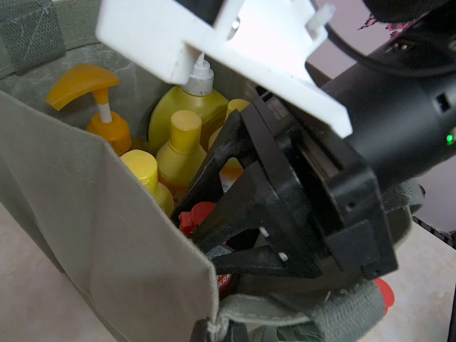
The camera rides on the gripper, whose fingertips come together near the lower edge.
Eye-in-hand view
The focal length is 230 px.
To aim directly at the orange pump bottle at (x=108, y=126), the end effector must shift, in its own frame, up.
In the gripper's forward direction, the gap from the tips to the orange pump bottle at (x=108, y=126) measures 146 millimeters.
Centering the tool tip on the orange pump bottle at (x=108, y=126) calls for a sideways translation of 92 millimeters left.
